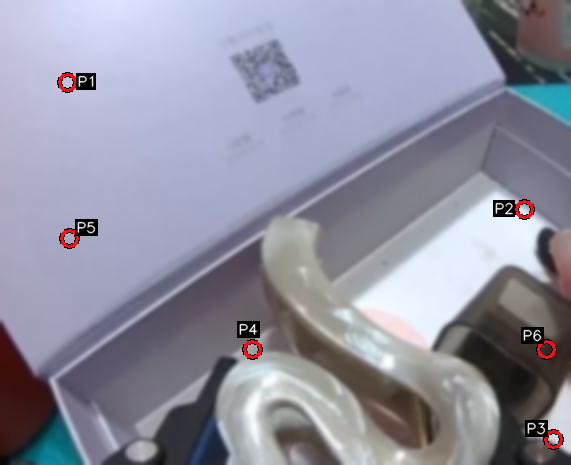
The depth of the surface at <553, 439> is one hundred twenty-six millimetres.
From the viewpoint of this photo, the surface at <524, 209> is one hundred ninety-six millimetres away.
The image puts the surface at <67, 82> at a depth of one hundred fifteen millimetres.
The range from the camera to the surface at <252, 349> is one hundred sixty-six millimetres.
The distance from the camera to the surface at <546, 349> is one hundred nineteen millimetres.
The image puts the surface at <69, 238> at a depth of one hundred thirteen millimetres.
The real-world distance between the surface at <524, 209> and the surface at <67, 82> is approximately two hundred eleven millimetres.
